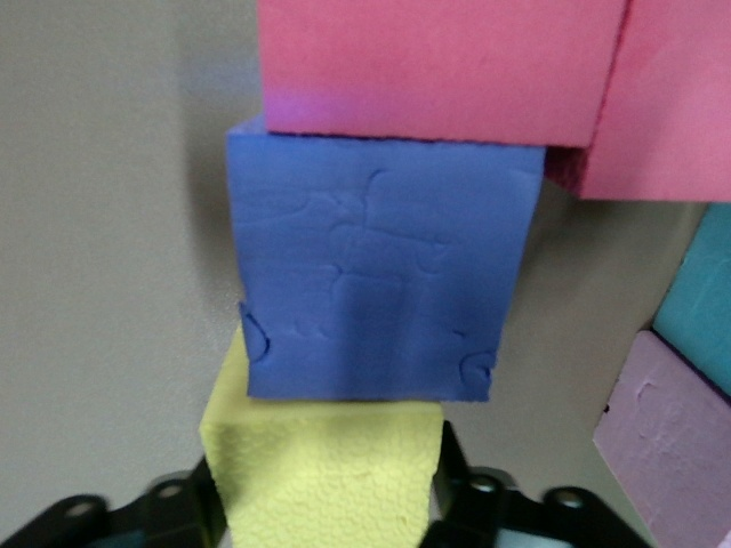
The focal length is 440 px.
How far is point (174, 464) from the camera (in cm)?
19.9
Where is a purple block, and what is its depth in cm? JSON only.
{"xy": [669, 451], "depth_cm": 15.3}
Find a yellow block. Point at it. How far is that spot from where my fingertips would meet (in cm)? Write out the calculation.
Where the fingertips would meet: at (339, 436), depth ≈ 16.4 cm
Yellow block: at (326, 473), depth ≈ 11.4 cm
Forward = object depth - fingertip depth = 11.4 - 16.4 = -5.0 cm
Right of the fingertips ≈ 0.0 cm
Down from the fingertips ≈ -0.9 cm
Total distance = √(forward² + right² + down²) = √((-5.0)² + 0.0² + (-0.9)²) = 5.1 cm
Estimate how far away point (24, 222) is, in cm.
14.7
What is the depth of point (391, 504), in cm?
12.0
